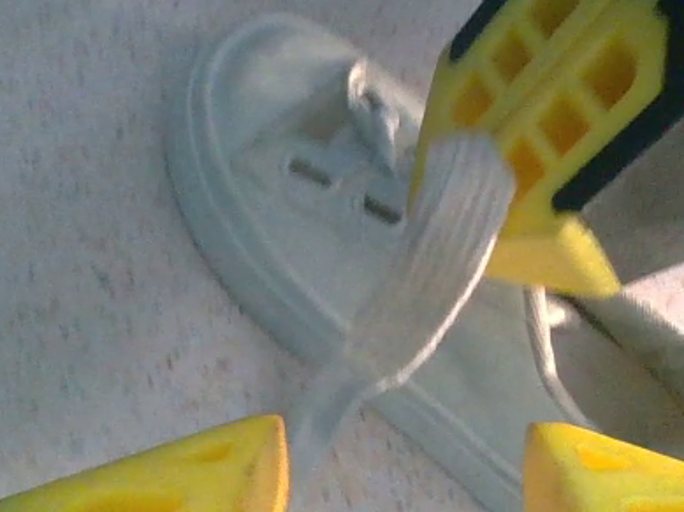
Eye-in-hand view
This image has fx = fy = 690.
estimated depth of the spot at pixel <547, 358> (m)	0.191
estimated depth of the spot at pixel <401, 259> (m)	0.126
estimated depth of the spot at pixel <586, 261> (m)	0.117
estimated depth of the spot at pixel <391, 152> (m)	0.225
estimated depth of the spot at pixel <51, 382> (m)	0.246
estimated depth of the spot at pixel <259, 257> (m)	0.237
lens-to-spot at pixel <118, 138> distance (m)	0.283
